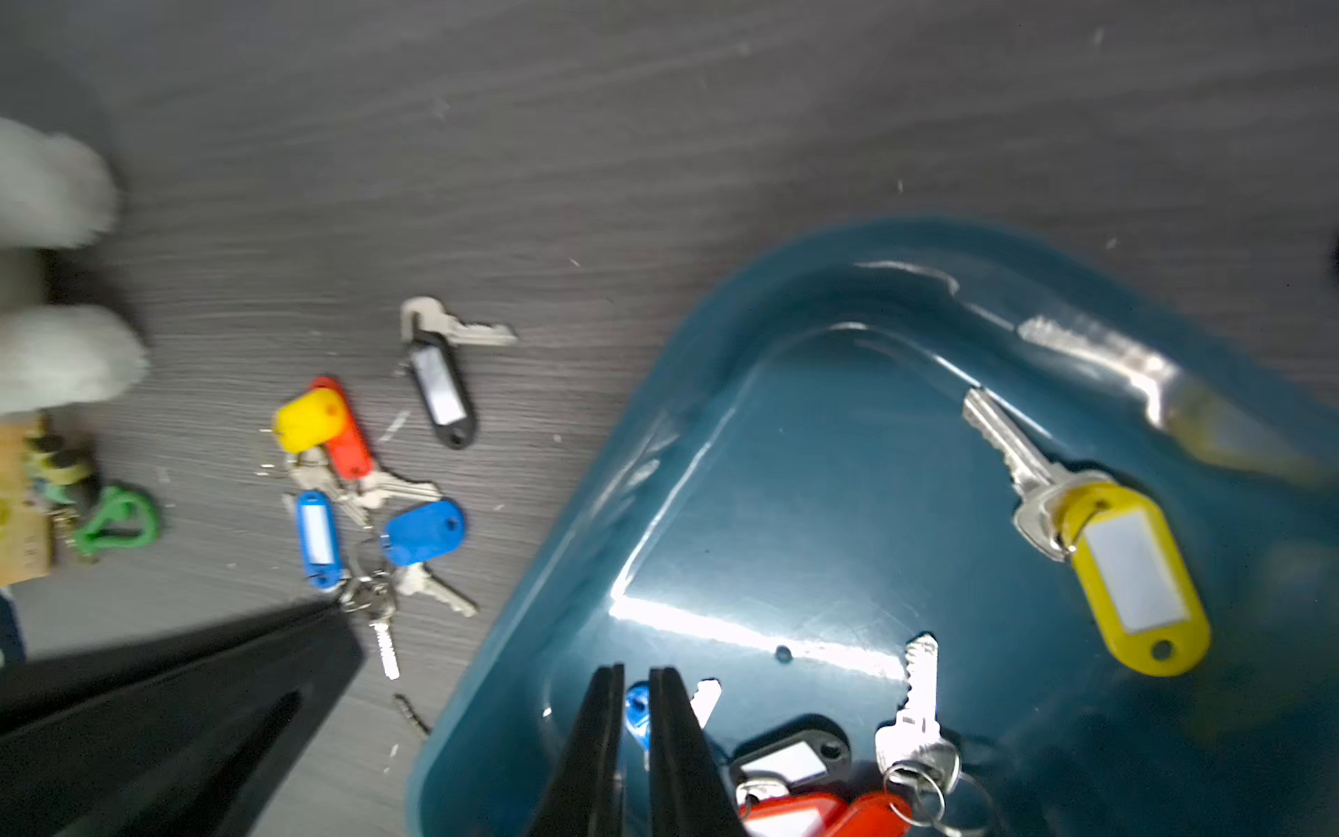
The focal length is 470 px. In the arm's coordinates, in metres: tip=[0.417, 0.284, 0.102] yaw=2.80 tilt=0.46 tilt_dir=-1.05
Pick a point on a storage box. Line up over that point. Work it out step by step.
Storage box: pixel (797, 508)
Where the gripper would land: (733, 534)
Offset right in the picture ≈ 0.021 m
Offset up in the picture ≈ 0.012 m
Picture right, in the arm's axes = (cos(yaw), sin(yaw)) = (cos(2.80), sin(2.80)) = (-0.942, 0.335)
Picture up, in the arm's axes = (-sin(yaw), cos(yaw)) = (-0.335, -0.942)
Move = offset right · picture right + offset up · picture up = 0.021 · (-0.942, 0.335) + 0.012 · (-0.335, -0.942) = (-0.024, -0.004) m
Target = tip + move = (0.417, 0.284) + (-0.024, -0.004) = (0.393, 0.280) m
Distance to move = √((-0.024)² + (-0.004)²) = 0.024 m
Lined up before the move (within 0.02 m)? 0.024 ≥ 0.02, so no
